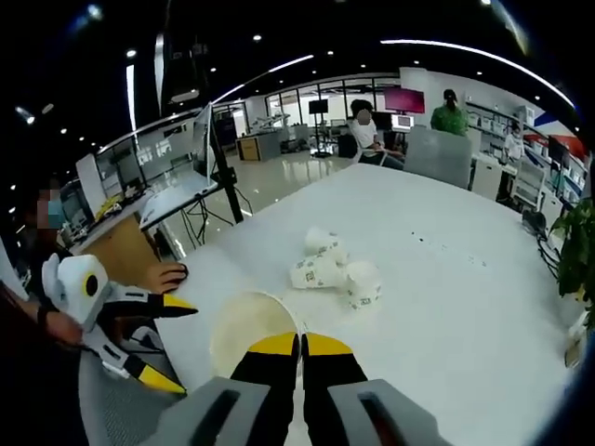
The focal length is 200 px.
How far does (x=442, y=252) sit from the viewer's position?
0.394 metres

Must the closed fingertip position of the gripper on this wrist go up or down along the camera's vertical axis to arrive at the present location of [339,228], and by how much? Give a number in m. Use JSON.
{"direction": "up", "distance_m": 0.084}

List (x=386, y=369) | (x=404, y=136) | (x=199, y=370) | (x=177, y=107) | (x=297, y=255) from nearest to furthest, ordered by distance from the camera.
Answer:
(x=386, y=369) < (x=199, y=370) < (x=297, y=255) < (x=404, y=136) < (x=177, y=107)

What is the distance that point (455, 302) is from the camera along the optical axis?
27.7cm

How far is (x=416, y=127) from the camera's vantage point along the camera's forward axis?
36.92 inches

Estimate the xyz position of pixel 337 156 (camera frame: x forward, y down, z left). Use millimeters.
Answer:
(4120, -1870, -894)

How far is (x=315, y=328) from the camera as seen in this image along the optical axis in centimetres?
30.0

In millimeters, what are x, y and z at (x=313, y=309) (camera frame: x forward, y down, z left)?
(331, 128, -27)

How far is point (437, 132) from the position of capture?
0.846 m

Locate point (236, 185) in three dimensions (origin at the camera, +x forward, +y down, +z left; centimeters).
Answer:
(332.7, -96.2, 112.6)

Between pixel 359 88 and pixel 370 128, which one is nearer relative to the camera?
pixel 370 128

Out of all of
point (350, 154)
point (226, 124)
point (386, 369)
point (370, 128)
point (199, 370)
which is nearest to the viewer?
point (386, 369)

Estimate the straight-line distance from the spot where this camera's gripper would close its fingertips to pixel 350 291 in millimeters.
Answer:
170

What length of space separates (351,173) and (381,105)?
4.322m

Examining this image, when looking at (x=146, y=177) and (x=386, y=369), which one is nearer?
(x=386, y=369)

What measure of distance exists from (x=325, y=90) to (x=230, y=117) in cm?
318.1

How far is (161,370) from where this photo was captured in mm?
225

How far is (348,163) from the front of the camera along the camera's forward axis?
357.1 centimetres

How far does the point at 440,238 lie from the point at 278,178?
3.125 m

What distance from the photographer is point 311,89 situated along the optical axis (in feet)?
14.473

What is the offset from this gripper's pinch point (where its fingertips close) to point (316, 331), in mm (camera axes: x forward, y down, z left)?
(168, 98, -18)

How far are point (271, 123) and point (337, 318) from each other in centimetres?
540.2

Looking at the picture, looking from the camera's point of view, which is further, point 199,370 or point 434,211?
point 434,211

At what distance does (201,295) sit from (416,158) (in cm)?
131.4

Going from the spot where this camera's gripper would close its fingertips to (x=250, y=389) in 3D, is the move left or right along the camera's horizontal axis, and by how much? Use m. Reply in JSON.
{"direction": "left", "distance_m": 0.028}

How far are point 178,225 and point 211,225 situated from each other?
58.2cm

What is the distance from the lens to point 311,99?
460.7 cm
